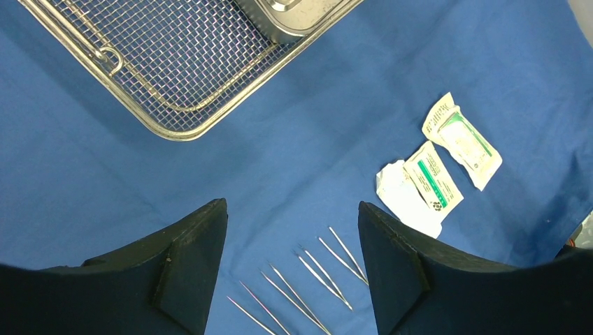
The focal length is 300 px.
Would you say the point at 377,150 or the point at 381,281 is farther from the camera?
the point at 377,150

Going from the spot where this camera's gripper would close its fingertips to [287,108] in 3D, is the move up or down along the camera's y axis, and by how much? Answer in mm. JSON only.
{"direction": "up", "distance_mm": 78}

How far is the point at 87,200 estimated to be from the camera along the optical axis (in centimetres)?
24.2

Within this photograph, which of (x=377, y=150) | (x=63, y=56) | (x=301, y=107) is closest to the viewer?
(x=63, y=56)

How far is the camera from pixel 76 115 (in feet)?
0.778

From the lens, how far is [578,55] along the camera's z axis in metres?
0.446

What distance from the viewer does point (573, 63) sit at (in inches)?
17.44

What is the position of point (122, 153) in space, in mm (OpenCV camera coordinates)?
(-144, -14, 249)

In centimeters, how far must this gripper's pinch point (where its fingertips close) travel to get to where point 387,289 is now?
6.2

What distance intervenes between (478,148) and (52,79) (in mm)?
442

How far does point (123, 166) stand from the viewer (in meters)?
0.250

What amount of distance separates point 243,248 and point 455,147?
0.275 metres

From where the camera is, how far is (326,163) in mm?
313

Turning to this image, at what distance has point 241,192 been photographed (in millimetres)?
285

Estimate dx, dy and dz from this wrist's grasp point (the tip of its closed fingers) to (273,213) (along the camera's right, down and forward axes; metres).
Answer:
(-0.020, 0.026, 0.147)

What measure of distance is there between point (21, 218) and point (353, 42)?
0.332 m

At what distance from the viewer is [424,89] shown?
0.351 metres

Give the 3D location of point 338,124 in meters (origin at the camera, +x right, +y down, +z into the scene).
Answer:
(0.044, -0.047, 0.316)

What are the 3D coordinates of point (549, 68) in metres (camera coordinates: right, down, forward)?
(0.362, -0.144, 0.426)

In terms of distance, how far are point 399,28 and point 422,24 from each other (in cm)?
3.2

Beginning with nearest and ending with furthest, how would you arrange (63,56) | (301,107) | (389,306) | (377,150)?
1. (389,306)
2. (63,56)
3. (301,107)
4. (377,150)

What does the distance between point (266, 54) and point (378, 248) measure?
0.230 m

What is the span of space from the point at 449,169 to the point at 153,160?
0.330 metres

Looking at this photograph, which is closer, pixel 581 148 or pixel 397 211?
pixel 397 211

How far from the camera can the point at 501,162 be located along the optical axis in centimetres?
38.8

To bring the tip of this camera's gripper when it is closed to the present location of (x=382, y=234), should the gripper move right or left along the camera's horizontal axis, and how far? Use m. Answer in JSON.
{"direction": "right", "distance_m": 0.033}

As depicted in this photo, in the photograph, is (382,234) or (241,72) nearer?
(382,234)
